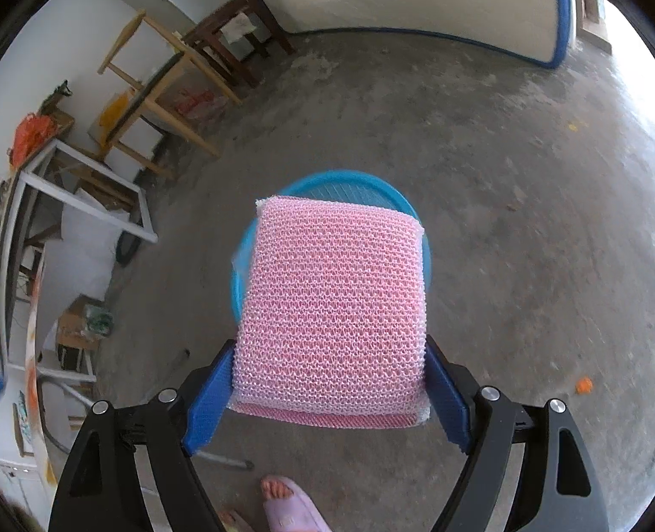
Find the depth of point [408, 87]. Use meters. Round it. 0.58
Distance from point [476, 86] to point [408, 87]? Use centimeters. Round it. 19
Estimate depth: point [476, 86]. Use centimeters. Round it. 49
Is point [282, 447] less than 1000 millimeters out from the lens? yes
